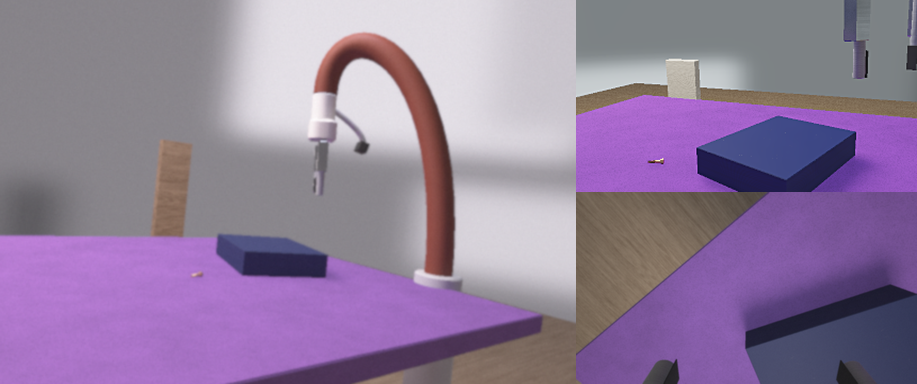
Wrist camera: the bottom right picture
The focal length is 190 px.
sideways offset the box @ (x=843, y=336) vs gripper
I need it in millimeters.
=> 113 millimeters to the right, more or less.
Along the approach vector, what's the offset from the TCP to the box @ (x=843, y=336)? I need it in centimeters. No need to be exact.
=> 10 centimeters or so.
